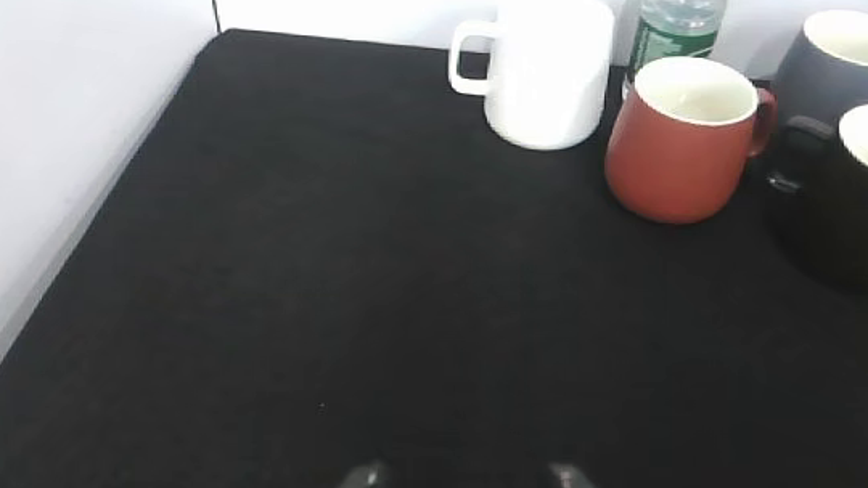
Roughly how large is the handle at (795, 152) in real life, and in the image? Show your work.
Real size: about 5.0 cm
Endpoints: (773, 187), (816, 121)
Size in the image = sqrt((816 - 773)^2 + (187 - 121)^2) = 79 px
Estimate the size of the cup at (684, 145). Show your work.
Real size: about 10.7 cm
Endpoints: (650, 218), (723, 65)
Size in the image = sqrt((723 - 650)^2 + (218 - 65)^2) = 170 px
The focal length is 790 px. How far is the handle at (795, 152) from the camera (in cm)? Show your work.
Distance from the camera = focal length * real size / size in the image = 790 * 5.0 / 79 = 50.0 cm
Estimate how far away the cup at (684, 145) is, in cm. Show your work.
Distance from the camera = focal length * real size / size in the image = 790 * 10.7 / 170 = 49.7 cm
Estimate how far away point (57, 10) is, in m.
0.481
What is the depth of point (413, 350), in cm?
43.5
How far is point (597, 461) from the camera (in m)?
0.392
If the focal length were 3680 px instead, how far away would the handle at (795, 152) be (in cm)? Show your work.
Distance from the camera = focal length * real size / size in the image = 3680 * 5.0 / 79 = 232.9 cm
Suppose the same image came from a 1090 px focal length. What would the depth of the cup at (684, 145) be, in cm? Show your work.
Distance from the camera = focal length * real size / size in the image = 1090 * 10.7 / 170 = 68.6 cm
